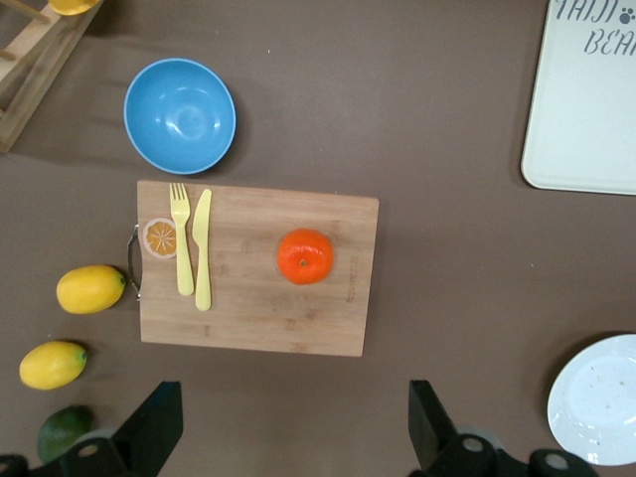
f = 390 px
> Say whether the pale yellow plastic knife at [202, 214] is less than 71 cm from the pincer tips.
yes
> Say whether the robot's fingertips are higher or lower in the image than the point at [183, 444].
higher
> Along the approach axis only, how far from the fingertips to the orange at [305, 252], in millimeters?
about 325 mm
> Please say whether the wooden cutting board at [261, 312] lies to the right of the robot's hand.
no
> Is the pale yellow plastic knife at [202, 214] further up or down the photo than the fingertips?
up
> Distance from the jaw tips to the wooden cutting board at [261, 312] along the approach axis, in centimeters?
about 39.2 cm
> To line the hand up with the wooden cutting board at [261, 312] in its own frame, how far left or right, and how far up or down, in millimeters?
77 mm left; 74 mm down
